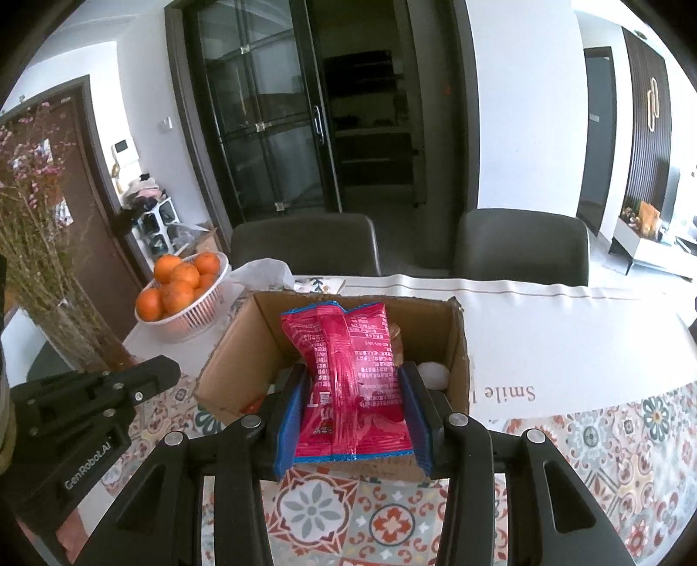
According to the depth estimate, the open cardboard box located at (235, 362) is 27.0 cm from the camera.
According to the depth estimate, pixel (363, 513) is 22.9 cm from the camera.
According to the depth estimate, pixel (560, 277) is 49.0 cm from the camera.
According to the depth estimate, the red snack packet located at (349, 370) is 10.2 cm from the camera.
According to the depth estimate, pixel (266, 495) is 25.1 cm from the camera.
